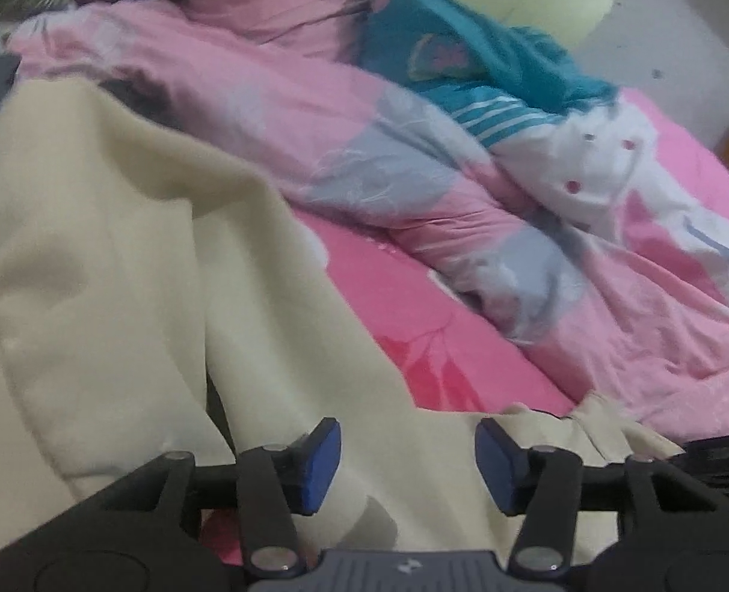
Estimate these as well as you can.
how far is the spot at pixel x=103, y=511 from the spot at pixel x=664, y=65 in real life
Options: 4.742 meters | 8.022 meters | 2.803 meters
2.803 meters
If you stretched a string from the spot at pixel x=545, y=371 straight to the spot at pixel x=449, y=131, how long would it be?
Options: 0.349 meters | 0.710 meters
0.349 meters
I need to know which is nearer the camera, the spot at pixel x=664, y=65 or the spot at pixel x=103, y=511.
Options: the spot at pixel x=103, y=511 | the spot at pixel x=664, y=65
the spot at pixel x=103, y=511
